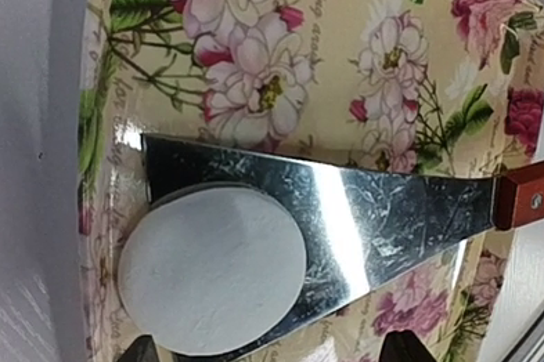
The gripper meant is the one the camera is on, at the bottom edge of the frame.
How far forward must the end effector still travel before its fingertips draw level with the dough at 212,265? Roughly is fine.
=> 3 cm
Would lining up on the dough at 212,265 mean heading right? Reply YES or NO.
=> NO
